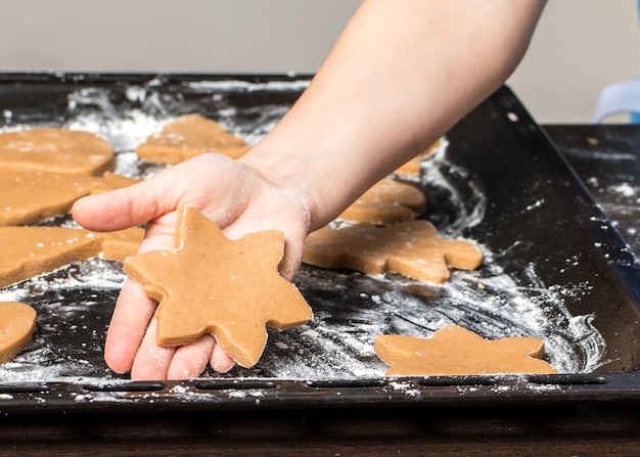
1. How far does the cut-out dough shape at x=220, y=287 lie from the point of view of this shot? Report lengths in inches. Format: JSON
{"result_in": 29.3}
2. For this photo, is the spot at x=539, y=317 or the spot at x=366, y=213 closer to the camera? Format: JSON
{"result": "spot at x=539, y=317"}
3. So how far away from us is the spot at x=217, y=309 in this picture? Report lengths in inches. Format: JSON
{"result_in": 28.8}
4. How far away does the spot at x=172, y=300 sit from the point where this was shot? Report lengths in inches. Format: JSON
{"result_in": 28.6}
5. Can you measure the cut-out dough shape at x=220, y=287 to the spot at x=366, y=213? Report lengths in inches. Format: JSON
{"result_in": 9.9}
6. Please give distance of the spot at x=217, y=309 from the spot at x=539, y=317. Report lengths in inches. Format: JSON
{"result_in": 8.6}
